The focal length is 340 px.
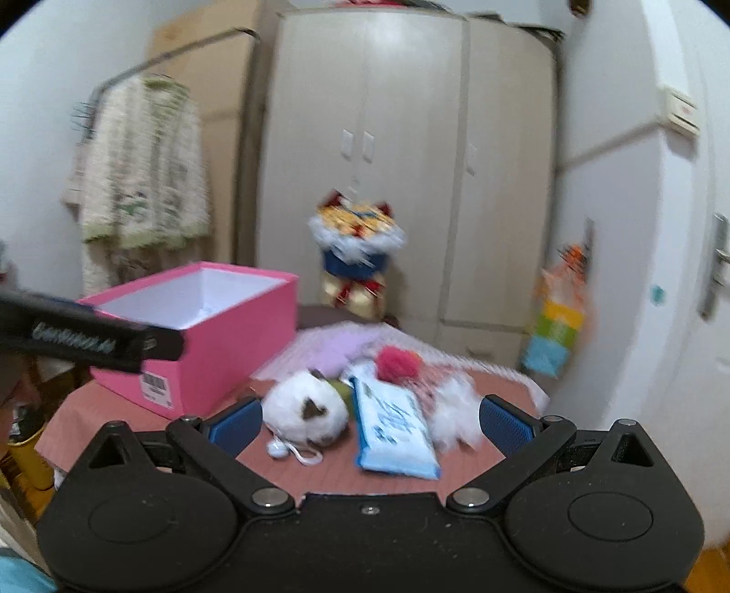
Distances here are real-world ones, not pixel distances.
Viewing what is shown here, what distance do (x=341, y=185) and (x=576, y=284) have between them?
80.1cm

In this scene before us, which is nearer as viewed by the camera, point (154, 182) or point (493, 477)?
point (493, 477)

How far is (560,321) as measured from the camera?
0.73m

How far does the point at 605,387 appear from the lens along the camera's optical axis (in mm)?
590

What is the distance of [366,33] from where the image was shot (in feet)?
2.94

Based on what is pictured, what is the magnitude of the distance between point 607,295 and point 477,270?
1.772 ft

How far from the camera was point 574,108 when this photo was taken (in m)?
0.84

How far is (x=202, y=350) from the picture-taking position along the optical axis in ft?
1.01

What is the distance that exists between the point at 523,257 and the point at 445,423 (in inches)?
38.08

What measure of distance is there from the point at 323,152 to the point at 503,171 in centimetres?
62.3

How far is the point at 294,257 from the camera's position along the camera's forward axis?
118.1 cm

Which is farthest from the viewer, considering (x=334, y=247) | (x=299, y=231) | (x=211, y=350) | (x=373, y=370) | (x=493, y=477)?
(x=299, y=231)

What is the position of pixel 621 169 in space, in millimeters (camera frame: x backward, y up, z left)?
(-577, 354, -593)

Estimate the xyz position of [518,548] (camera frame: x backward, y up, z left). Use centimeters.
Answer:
(-3.9, -3.5, -2.3)

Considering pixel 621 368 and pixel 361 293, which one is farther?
pixel 361 293

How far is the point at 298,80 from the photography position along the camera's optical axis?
97.4 cm

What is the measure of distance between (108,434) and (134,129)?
1.21 m

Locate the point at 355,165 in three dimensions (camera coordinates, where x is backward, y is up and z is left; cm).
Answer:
(-106.6, 52.2, 4.9)

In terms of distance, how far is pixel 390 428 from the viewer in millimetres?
311

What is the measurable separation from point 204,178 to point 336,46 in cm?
70.7

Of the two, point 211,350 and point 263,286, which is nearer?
point 211,350

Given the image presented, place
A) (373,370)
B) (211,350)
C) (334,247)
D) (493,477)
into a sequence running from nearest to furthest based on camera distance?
1. (493,477)
2. (211,350)
3. (373,370)
4. (334,247)

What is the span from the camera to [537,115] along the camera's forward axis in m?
0.94
